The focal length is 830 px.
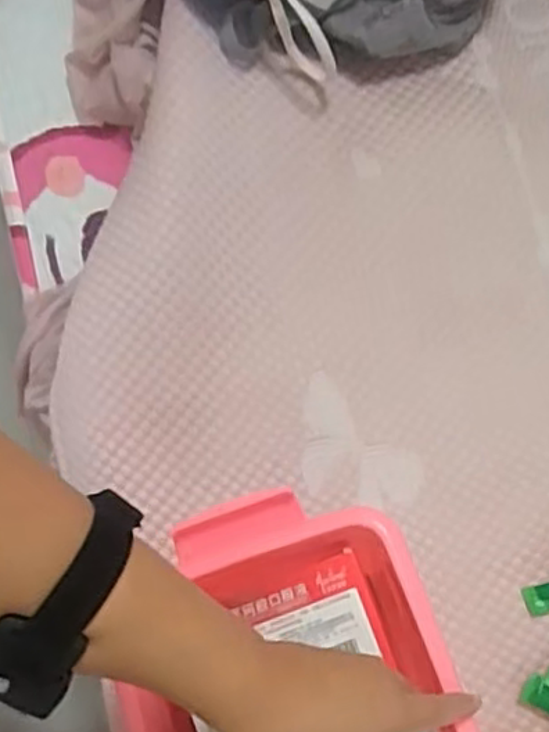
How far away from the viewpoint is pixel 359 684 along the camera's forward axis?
393 mm

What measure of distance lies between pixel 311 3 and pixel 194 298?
0.268 metres

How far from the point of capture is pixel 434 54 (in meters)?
0.805

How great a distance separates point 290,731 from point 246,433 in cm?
35.8

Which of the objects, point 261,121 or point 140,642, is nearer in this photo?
point 140,642

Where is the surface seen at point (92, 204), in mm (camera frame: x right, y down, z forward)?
(-156, -135, 778)

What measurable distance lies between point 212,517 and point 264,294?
259 millimetres

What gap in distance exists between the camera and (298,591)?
0.504m

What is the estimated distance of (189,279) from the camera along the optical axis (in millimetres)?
717

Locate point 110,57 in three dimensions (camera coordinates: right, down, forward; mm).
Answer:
(-136, -255, 783)

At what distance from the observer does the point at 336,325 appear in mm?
729

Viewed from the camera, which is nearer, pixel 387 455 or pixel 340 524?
pixel 340 524

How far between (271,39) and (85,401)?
0.351 m

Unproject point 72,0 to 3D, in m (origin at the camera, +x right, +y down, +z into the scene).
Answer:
(-0.178, -0.322, 0.846)

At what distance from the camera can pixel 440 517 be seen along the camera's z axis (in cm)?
66.4

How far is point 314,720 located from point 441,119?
0.588 m

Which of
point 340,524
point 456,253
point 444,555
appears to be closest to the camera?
point 340,524

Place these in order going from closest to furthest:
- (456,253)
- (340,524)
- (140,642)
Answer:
(140,642), (340,524), (456,253)

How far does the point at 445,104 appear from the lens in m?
0.798

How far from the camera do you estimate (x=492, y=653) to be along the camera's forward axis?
619mm

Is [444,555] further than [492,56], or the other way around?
[492,56]

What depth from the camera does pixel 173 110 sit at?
0.742 m

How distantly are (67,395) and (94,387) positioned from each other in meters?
0.025
